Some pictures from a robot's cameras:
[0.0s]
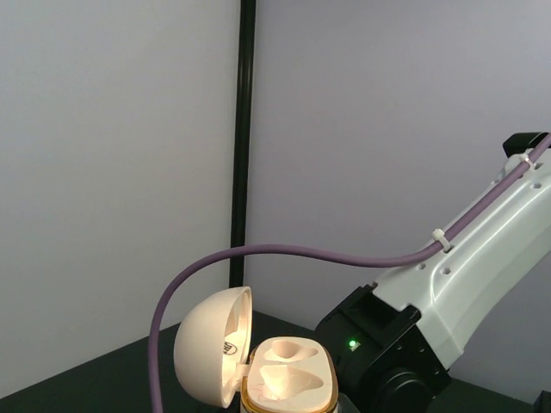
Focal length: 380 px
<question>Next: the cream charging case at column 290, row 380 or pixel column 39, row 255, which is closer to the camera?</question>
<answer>The cream charging case at column 290, row 380</answer>
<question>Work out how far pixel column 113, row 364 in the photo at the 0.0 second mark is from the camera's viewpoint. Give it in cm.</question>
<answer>~72.0 cm</answer>
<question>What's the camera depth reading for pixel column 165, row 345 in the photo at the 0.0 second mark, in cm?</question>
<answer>~81.3 cm</answer>
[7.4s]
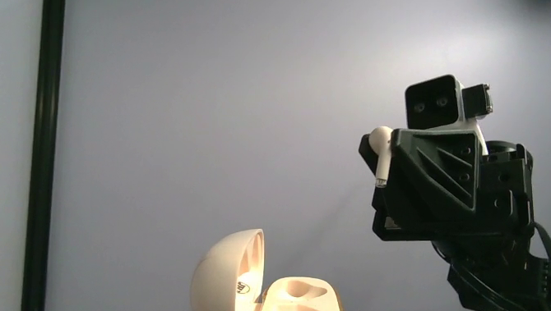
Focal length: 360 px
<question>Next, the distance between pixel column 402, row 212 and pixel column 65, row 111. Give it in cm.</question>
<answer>~77.9 cm</answer>
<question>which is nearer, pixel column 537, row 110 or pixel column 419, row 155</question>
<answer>Pixel column 419, row 155</answer>
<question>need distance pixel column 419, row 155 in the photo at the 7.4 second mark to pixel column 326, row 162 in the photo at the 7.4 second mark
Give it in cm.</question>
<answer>~49.3 cm</answer>
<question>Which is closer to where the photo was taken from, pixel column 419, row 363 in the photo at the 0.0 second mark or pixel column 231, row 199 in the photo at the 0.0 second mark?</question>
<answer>Pixel column 419, row 363 in the photo at the 0.0 second mark</answer>
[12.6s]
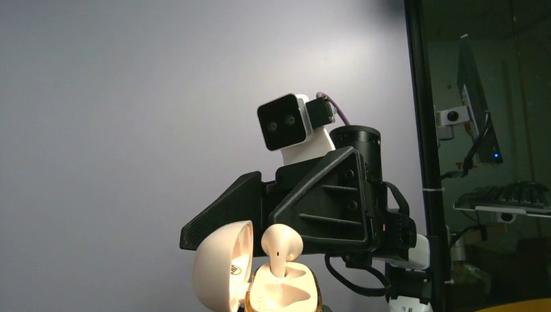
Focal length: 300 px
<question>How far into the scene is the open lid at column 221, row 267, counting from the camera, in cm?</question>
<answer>~9.6 cm</answer>
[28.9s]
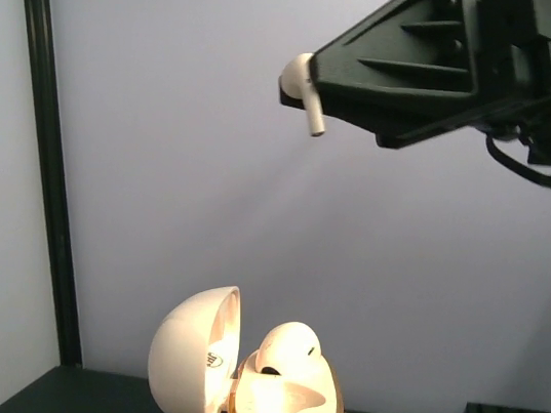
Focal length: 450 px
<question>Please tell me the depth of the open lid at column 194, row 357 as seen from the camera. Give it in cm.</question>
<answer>~8.7 cm</answer>
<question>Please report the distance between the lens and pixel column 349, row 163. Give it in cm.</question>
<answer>~68.9 cm</answer>
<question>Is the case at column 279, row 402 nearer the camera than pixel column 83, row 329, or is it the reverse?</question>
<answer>The case at column 279, row 402</answer>
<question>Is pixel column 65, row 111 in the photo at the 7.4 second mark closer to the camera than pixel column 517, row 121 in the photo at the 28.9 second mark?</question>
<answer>No</answer>
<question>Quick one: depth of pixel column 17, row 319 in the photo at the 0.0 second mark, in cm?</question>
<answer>~62.4 cm</answer>
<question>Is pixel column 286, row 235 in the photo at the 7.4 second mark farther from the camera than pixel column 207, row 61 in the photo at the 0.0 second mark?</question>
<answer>No</answer>
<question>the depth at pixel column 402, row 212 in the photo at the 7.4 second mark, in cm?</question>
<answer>~22.0 cm</answer>
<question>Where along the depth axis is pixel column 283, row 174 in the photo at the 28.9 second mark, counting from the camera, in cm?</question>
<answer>~72.2 cm</answer>
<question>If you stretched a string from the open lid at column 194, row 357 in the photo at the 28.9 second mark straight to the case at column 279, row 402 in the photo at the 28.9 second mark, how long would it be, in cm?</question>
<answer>~1.9 cm</answer>
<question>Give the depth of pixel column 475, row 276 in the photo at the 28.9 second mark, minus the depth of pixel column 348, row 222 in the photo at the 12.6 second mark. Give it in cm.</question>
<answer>48.7 cm</answer>
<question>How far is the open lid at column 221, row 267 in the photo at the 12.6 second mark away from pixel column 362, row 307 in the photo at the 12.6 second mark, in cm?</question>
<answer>~68.0 cm</answer>
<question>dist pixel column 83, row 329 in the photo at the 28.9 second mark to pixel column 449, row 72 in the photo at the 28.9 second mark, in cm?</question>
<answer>~89.3 cm</answer>
